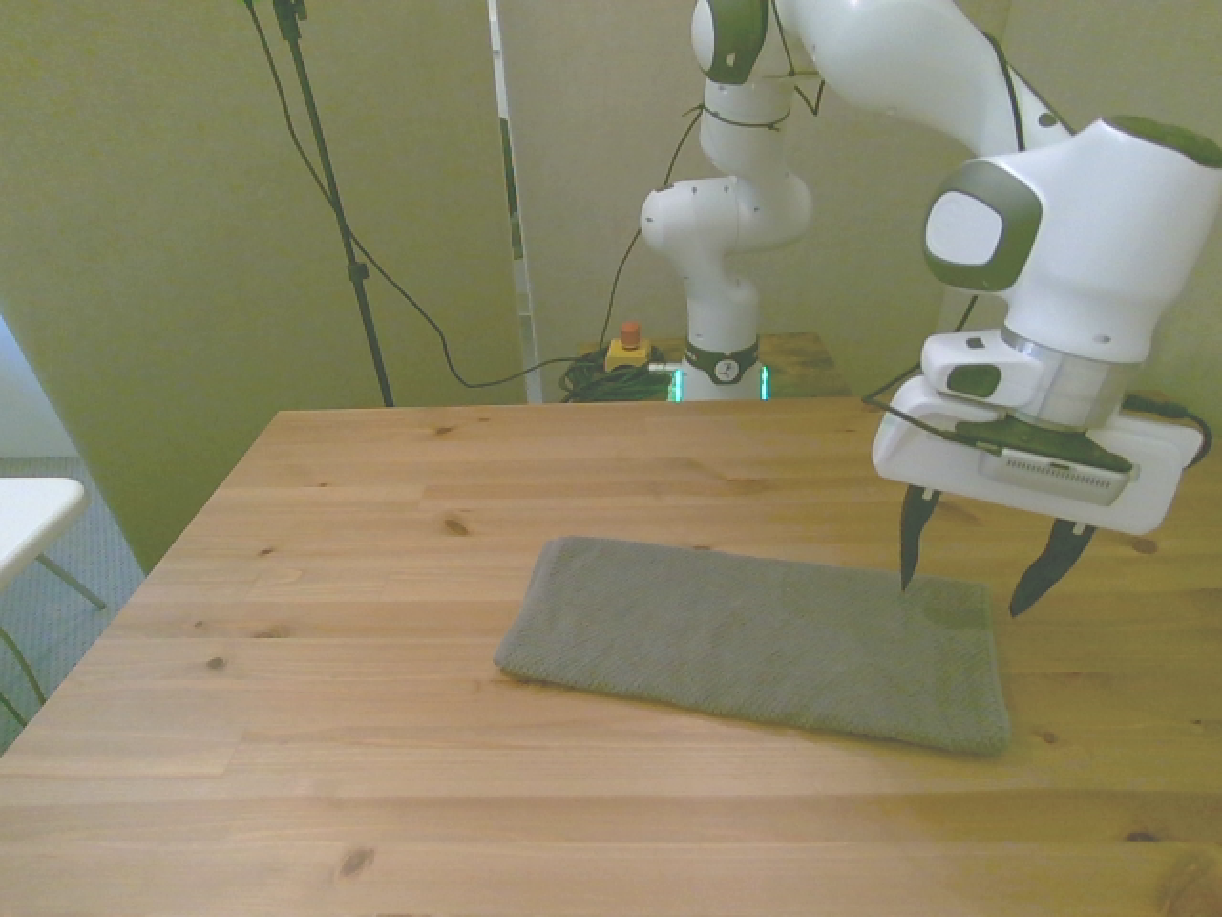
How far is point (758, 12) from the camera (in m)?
0.720
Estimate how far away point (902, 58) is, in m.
0.614
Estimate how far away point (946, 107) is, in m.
0.641
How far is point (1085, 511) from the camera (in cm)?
53.2
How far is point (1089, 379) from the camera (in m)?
0.472
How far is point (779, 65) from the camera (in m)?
0.770
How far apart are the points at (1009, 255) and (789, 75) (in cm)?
40.5
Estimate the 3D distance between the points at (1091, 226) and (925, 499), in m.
0.213
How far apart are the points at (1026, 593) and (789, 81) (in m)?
0.565
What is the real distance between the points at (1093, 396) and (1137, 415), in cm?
6.4
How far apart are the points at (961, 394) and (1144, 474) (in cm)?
13.8
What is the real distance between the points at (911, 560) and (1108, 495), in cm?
14.0
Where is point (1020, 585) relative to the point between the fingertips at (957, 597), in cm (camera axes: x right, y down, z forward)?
4.3, -1.2, -1.5
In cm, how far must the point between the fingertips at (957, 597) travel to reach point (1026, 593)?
5.0
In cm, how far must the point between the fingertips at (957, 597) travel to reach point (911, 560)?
5.5
